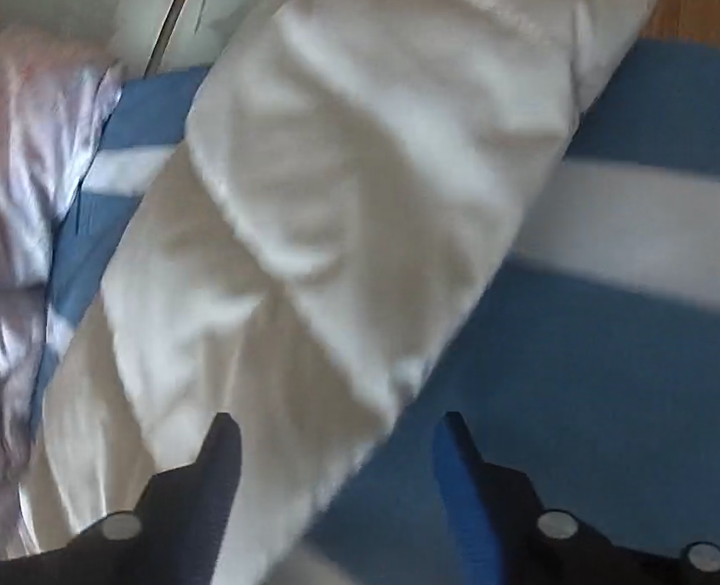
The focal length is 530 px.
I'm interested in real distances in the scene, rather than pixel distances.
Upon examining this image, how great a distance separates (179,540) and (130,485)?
11.9 centimetres

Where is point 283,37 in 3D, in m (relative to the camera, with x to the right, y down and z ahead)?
(-0.023, -0.081, 0.151)

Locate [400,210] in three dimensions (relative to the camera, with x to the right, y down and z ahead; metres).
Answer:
(0.010, -0.020, 0.128)

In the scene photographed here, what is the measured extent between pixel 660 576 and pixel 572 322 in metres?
0.063

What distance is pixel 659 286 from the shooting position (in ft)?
0.338

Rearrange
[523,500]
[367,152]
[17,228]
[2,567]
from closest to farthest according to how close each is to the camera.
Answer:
[2,567], [523,500], [367,152], [17,228]

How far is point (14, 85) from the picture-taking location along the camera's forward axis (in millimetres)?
296

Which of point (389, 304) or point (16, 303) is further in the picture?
point (16, 303)

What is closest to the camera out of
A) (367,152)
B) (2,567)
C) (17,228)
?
(2,567)

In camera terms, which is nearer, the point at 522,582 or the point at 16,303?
the point at 522,582

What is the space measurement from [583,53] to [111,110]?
13.18 inches

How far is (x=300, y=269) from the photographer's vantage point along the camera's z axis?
0.141 m

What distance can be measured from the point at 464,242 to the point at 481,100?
0.034m

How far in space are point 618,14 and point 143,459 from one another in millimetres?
205

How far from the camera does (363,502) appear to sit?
14.7 centimetres

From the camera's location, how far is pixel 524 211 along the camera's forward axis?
0.115 meters

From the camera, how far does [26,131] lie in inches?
11.92

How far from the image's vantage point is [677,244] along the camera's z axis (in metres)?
0.101

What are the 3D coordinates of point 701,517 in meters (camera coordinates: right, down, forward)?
(0.074, 0.047, 0.087)

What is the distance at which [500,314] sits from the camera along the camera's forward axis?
0.129 meters

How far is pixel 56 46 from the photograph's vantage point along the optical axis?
30.9 centimetres

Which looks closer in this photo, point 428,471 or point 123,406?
point 428,471

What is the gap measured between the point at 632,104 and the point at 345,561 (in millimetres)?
153
